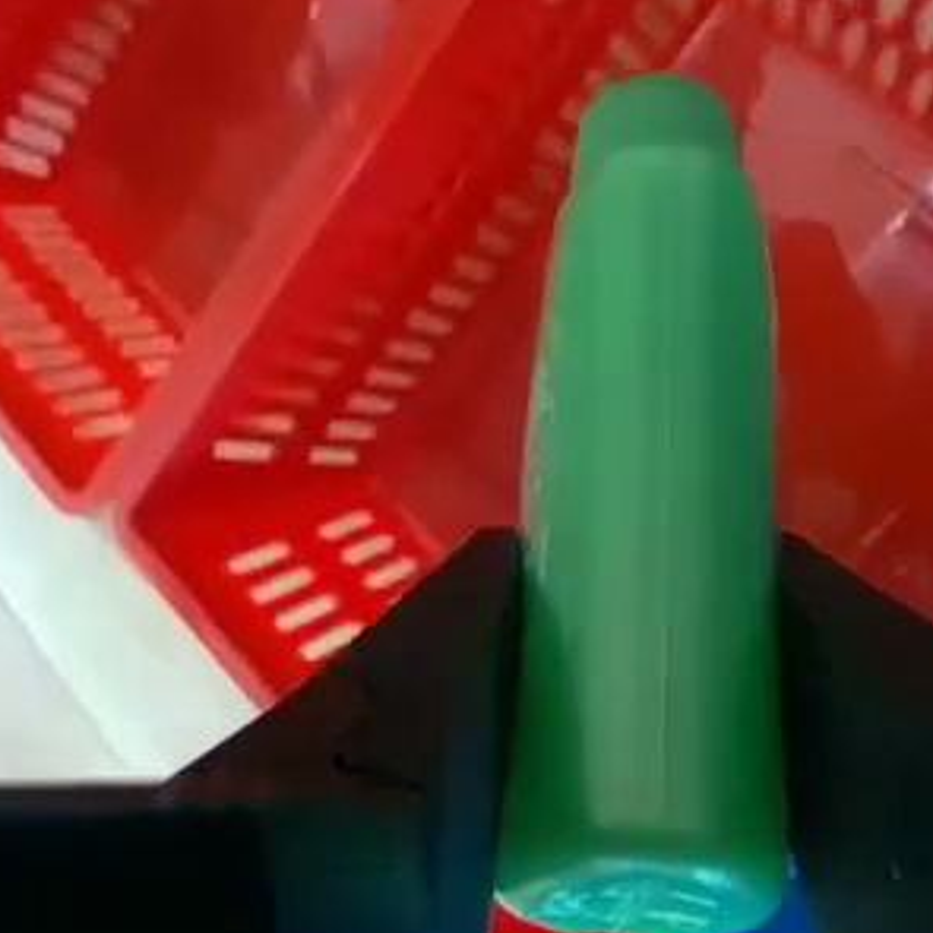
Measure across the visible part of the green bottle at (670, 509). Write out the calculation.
Real size ~ 2.3 cm
Endpoints: (525, 500), (774, 517)
Size in pixels = sqrt((774 - 525)**2 + (517 - 500)**2) = 250 px
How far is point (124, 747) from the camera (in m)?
0.253
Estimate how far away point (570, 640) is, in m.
0.085
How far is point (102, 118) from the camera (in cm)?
25.0
